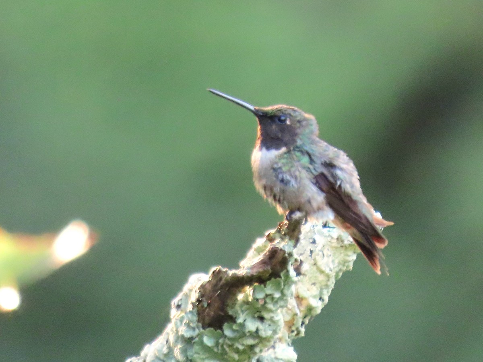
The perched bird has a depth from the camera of 0.252 metres.
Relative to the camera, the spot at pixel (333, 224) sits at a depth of 0.248 metres.
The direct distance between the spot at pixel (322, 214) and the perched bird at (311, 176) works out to 0.012 metres.
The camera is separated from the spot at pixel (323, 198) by 0.250 metres.
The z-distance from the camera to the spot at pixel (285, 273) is 0.187 metres.
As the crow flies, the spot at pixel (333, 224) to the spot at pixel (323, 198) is 0.008 metres.
